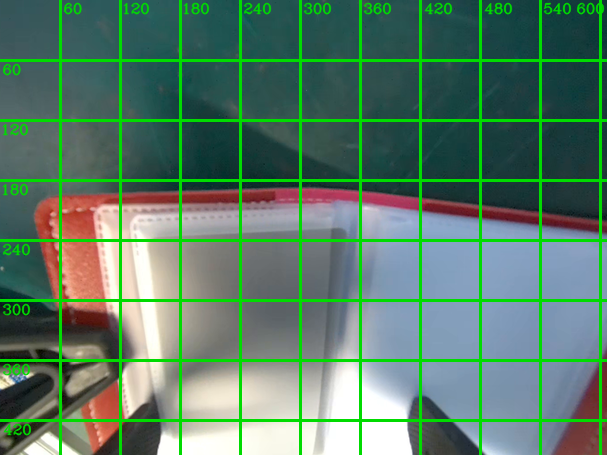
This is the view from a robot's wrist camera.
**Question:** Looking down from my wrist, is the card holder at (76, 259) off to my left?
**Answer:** yes

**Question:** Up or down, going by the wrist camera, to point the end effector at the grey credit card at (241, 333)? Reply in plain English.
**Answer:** To aim directly at the grey credit card at (241, 333), the end effector must shift, in its own camera frame, up.

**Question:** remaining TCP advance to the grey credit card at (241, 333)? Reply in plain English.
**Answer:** Measured along the approach axis, the fingertips are short of the grey credit card at (241, 333) by 8 millimetres.

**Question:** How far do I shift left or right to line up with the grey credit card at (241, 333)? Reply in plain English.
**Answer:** The side offset from the fingertips to the grey credit card at (241, 333) works out to 14 millimetres to the left.

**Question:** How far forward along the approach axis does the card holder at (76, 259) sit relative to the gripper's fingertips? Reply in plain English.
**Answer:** Depth-wise, along the approach, the card holder at (76, 259) lies in front of the fingers by 10 millimetres.

